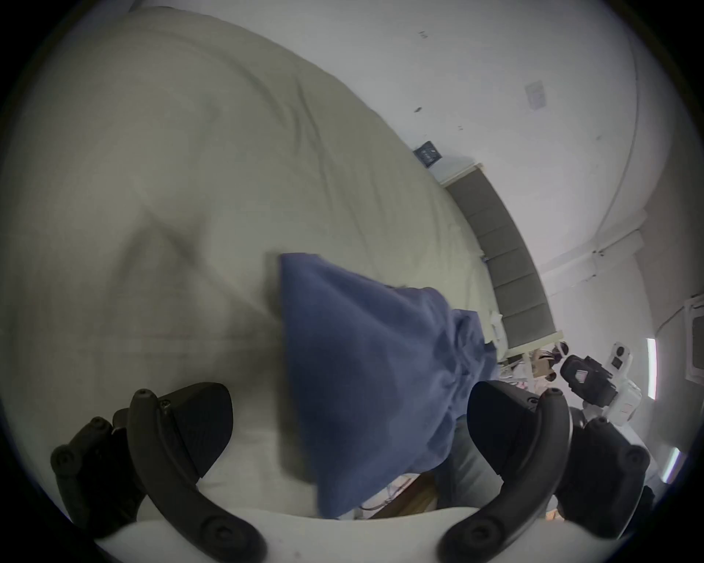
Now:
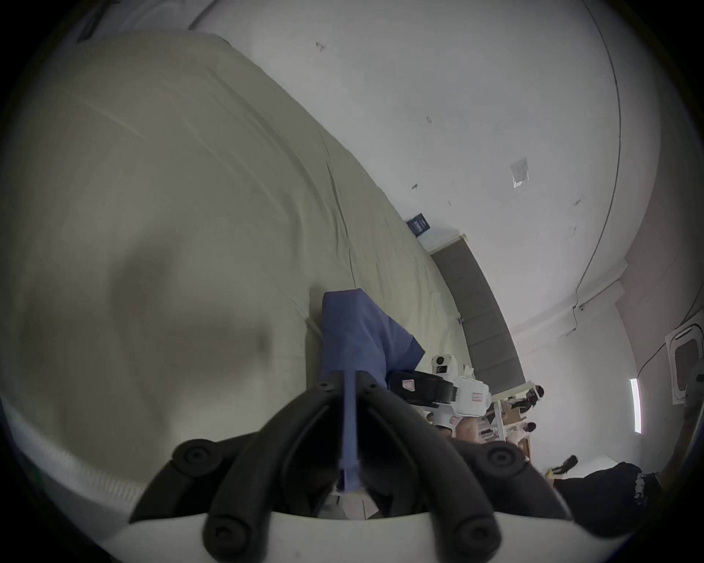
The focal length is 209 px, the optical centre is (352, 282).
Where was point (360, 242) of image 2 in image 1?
[337, 143]
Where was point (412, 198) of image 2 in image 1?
[417, 125]
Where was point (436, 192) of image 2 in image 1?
[444, 116]
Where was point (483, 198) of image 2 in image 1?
[498, 123]
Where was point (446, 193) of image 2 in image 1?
[455, 117]
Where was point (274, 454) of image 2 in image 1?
on the gripper
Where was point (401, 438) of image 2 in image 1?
on the gripper
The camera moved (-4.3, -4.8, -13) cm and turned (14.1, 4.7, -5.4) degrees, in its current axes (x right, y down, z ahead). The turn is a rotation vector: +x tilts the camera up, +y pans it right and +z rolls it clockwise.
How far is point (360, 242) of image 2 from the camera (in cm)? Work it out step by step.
Same point in image 1: (337, 143)
Lens distortion: too large to triangulate
Depth by eye ≈ 41.2 cm
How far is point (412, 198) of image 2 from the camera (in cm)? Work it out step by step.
Same point in image 1: (417, 125)
Lens distortion: too large to triangulate
Depth by eye ≈ 123.6 cm
